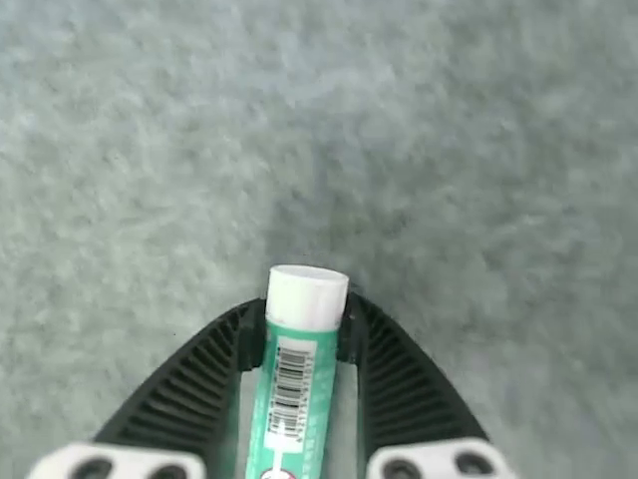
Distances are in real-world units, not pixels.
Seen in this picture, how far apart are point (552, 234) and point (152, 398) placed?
4.23 inches

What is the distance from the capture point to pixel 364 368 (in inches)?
3.97

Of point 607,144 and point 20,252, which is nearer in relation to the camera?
point 607,144

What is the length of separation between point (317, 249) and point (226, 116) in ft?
0.156

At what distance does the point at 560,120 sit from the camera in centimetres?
12.2

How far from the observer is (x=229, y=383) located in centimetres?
9.7

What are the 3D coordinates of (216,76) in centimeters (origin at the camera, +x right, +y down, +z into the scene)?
(-3.3, -4.8, 13.2)

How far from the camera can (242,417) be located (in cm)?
13.0

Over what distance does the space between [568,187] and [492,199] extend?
20 millimetres

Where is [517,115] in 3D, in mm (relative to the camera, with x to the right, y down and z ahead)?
(51, -34, 123)

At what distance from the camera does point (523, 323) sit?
0.413 feet

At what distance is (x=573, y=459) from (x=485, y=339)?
0.042m

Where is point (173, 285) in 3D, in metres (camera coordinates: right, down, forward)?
(-0.047, 0.014, 0.137)

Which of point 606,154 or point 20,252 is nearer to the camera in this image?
point 606,154

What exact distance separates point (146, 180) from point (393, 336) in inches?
3.40

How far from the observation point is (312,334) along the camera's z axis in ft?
0.366

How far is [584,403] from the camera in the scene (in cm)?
12.5

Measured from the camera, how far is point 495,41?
12.3cm

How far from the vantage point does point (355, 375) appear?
0.431 feet

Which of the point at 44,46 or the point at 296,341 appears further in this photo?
the point at 44,46
